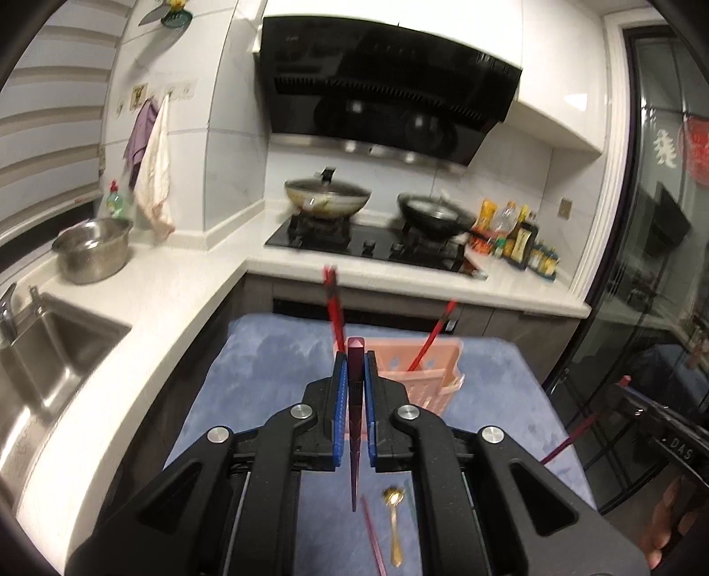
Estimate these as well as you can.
Give me the depth of point (452, 204). A rough figure will do.
Answer: 40 in
Say the depth of point (266, 130). A rough figure will do.
Answer: 40 in
Can you tell how far point (330, 226) is from the camera? A rough figure will do.
Answer: 39 in
Give me the range from the camera to point (437, 210). A rough figure will do.
Answer: 40 in
How far does point (269, 360) lie from the point of view of this shot? A rough figure will do.
Answer: 19 in
Measured from the camera, is point (175, 379) farther than point (506, 192)? Reply YES or NO.
Answer: NO
So how far is point (437, 210) from point (175, 379)? A rough figure will do.
Answer: 40 in
In three-dimensional space, how far apart are point (452, 204) and point (506, 192)? A rough figure will do.
Answer: 18 in
